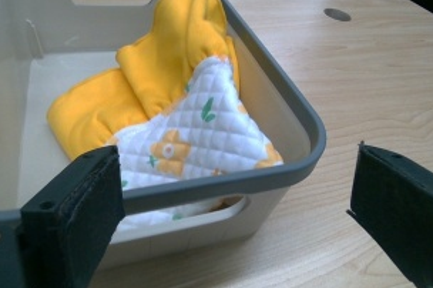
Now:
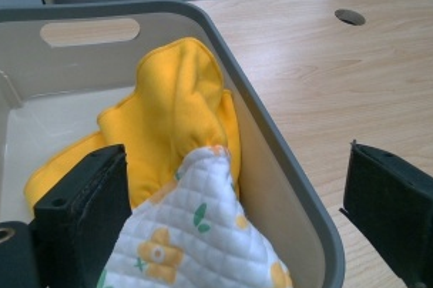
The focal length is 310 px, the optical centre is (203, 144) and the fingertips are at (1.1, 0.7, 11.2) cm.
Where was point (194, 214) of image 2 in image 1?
[202, 110]
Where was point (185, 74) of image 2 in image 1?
[198, 5]
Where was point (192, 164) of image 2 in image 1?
[202, 72]
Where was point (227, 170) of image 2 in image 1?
[230, 75]
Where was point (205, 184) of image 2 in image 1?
[213, 84]
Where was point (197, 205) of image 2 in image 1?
[205, 101]
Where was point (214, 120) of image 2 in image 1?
[221, 39]
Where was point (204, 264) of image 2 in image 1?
[210, 147]
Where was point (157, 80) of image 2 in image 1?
[172, 13]
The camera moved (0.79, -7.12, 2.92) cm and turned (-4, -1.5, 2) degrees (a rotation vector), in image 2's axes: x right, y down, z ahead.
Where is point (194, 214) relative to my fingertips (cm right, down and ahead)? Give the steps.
In image 1: (202, 110)
Lens distortion: small
Without the rotation = (202, 110) rotated by (4, 1.5, -2) degrees = (209, 88)
Disparity in y = 88 - 214 = -126 px
Pixels from centre = 88 - 144 = -56 px
Depth = (focal length * move down - pixels from centre * move ahead) / disparity = (310 * (-7.12) - (-56) * 2.92) / (-126) = (-2207.2 - (-163.52)) / (-126) = -2043.68 / (-126) = 16.2 cm
Right of the camera = (x - centre x) * depth / focal length = (194 - 203) * 16.2 / 310 = -0.5 cm
Down from the camera = (y - centre y) * depth / focal length = (214 - 144) * 16.2 / 310 = 3.7 cm
Offset = (right, down, depth) - fingertips = (-0.5, 3.7, 16.2) - (1.1, 0.7, 11.2) = (-1.6, 3.0, 5.0) cm
Would the fingertips close on that exact spot? no
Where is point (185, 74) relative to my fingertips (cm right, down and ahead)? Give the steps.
In image 1: (198, 5)
Lens distortion: small
Without the rotation = (198, 5) rotated by (4, 1.5, -2) degrees = (201, -22)
Disparity in y = -22 - 74 = -96 px
Pixels from centre = -22 - 144 = -166 px
Depth = (focal length * move down - pixels from centre * move ahead) / disparity = (310 * (-7.12) - (-166) * 2.92) / (-96) = (-2207.2 - (-484.72)) / (-96) = -1722.48 / (-96) = 17.9 cm
Right of the camera = (x - centre x) * depth / focal length = (185 - 203) * 17.9 / 310 = -1.0 cm
Down from the camera = (y - centre y) * depth / focal length = (74 - 144) * 17.9 / 310 = -4.0 cm
Offset = (right, down, depth) - fingertips = (-1.0, -4.0, 17.9) - (1.1, 0.7, 11.2) = (-2.1, -4.7, 6.7) cm
Would the fingertips close on that exact spot? no
